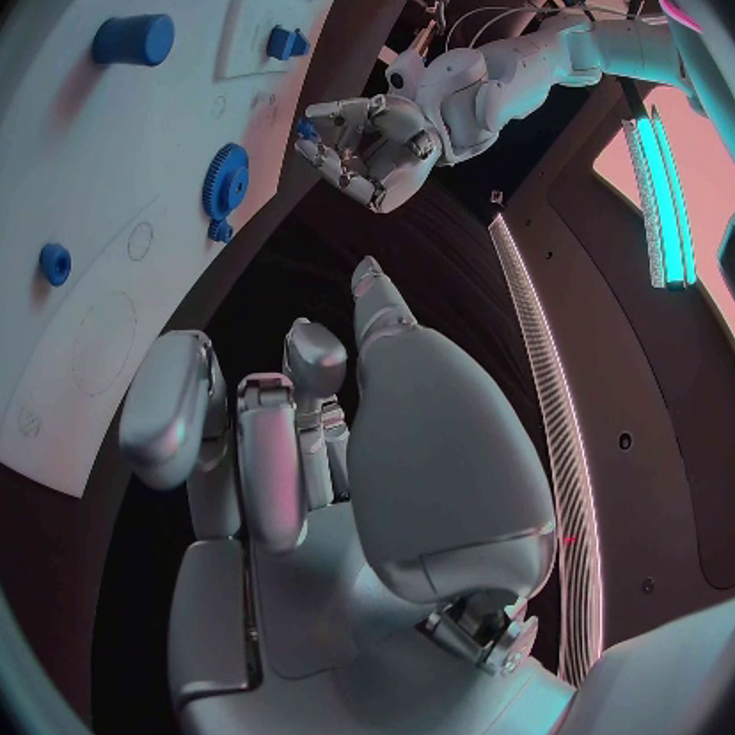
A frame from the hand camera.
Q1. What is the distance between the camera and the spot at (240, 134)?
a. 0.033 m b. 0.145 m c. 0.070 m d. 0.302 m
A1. b

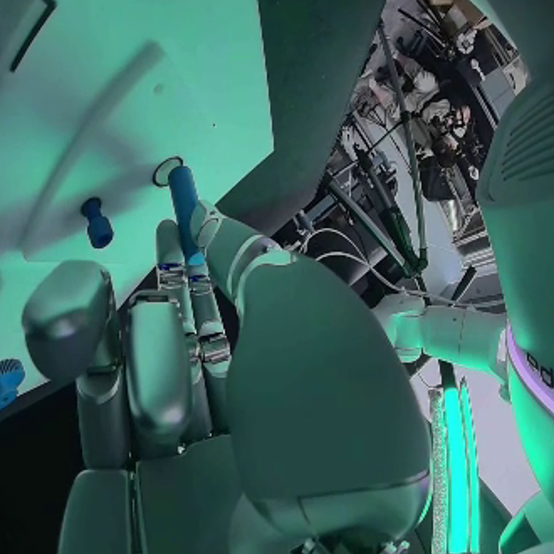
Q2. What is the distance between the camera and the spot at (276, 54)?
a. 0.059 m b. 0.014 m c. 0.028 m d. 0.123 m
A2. d

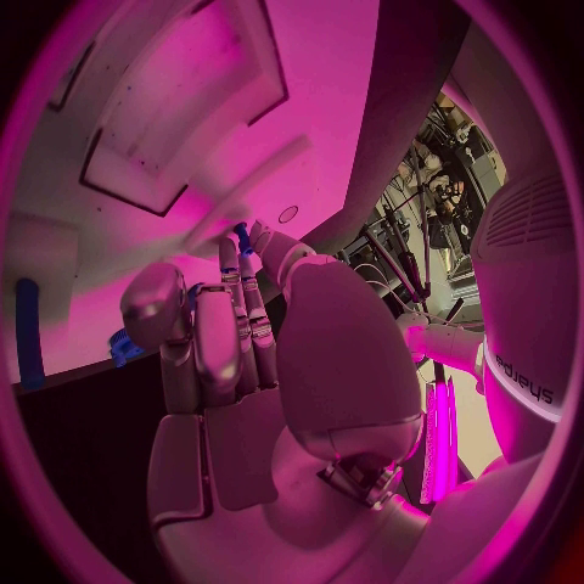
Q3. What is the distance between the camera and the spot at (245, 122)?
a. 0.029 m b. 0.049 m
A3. b

